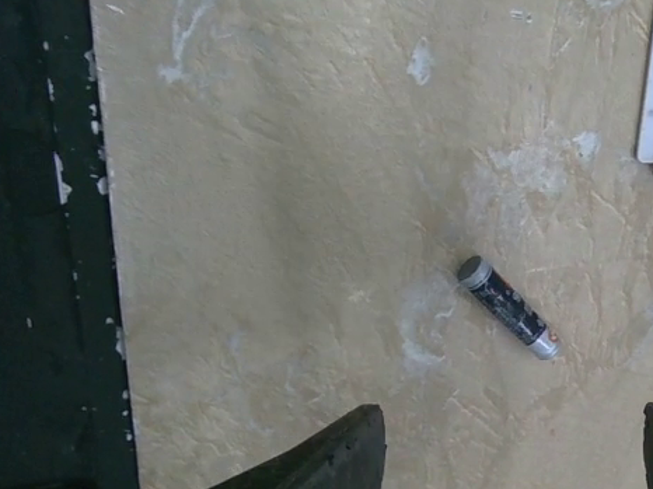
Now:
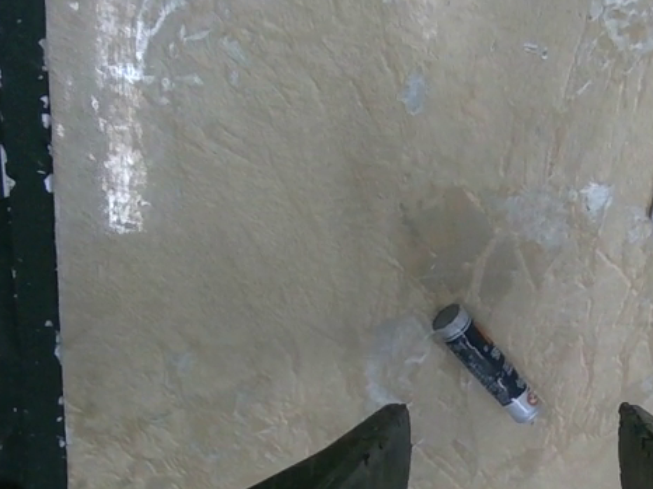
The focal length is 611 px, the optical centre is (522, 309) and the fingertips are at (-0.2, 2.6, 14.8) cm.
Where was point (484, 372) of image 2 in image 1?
[508, 314]
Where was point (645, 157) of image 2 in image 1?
[624, 102]
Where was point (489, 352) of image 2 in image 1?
[511, 295]
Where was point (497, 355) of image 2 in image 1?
[517, 298]
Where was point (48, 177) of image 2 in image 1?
[101, 180]
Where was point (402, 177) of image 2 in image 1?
[417, 143]
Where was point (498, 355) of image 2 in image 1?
[518, 298]
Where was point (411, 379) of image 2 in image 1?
[441, 333]
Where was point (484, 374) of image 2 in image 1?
[508, 317]
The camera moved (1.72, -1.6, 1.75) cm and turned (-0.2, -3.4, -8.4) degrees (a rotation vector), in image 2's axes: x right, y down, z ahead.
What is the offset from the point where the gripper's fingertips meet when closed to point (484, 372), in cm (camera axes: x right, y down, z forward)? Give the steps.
Same point in image 1: (508, 314)
Lens distortion: small
With the camera's turn undone = (508, 314) rotated by (0.2, 3.4, 8.4) degrees = (544, 312)
Disparity in x = 544 - 484 = 60 px
Pixels from centre = 544 - 522 = 22 px
Depth = (focal length × move right - pixels from centre × move ahead) / disparity = (611 × 1.72 - 22 × 1.75) / 60 = (1050.92 - 38.5) / 60 = 1012.42 / 60 = 16.9 cm
Right of the camera = (x - centre x) × depth / focal length = (484 - 522) × 16.9 / 611 = -1.1 cm
Down from the camera = (y - centre y) × depth / focal length = (372 - 309) × 16.9 / 611 = 1.7 cm
From the fingertips = (right, down, depth) - fingertips = (-1.1, 1.7, 16.9) - (-0.2, 2.6, 14.8) = (-0.9, -0.9, 2.1) cm
Between the fingers? no
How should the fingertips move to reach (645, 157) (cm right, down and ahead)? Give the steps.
Same point in image 1: (624, 102)
Lens distortion: small
With the camera's turn undone = (624, 102) rotated by (0.2, 3.4, 8.4) degrees = (692, 117)
Disparity in x = 692 - 645 = 47 px
Pixels from centre = 692 - 522 = 170 px
Depth = (focal length × move right - pixels from centre × move ahead) / disparity = (611 × 1.72 - 170 × 1.75) / 47 = (1050.92 - 297.5) / 47 = 753.42 / 47 = 16.0 cm
Right of the camera = (x - centre x) × depth / focal length = (645 - 522) × 16.0 / 611 = 3.2 cm
Down from the camera = (y - centre y) × depth / focal length = (157 - 309) × 16.0 / 611 = -4.0 cm
From the fingertips = (right, down, depth) - fingertips = (3.2, -4.0, 16.0) - (-0.2, 2.6, 14.8) = (3.4, -6.6, 1.2) cm
Between the fingers? no
